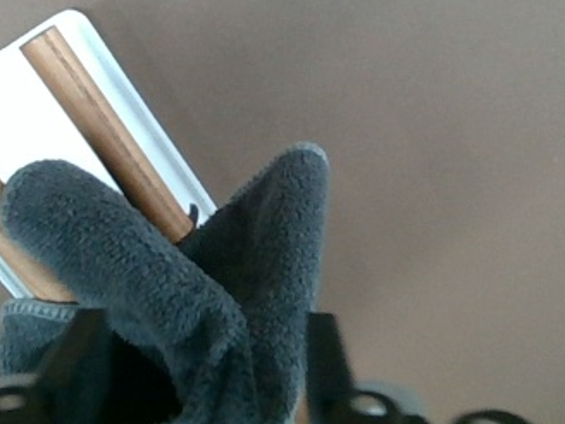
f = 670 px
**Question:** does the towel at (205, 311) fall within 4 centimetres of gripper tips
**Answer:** yes

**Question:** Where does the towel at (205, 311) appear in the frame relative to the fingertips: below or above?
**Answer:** above

